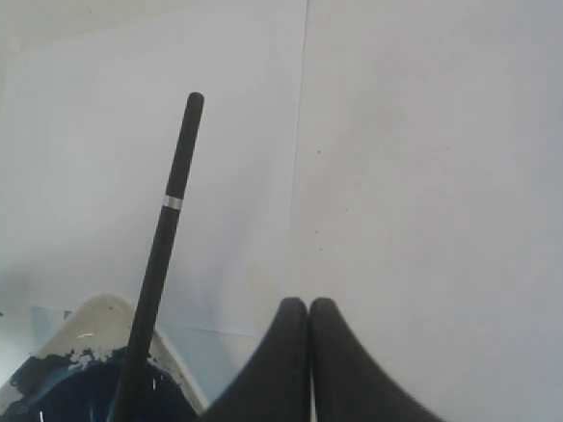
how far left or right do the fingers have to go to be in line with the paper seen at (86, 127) Left by 15.6 centimeters
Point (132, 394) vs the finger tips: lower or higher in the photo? Lower
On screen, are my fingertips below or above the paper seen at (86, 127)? Below
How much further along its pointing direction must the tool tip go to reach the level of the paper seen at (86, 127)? Around 25.4 centimeters
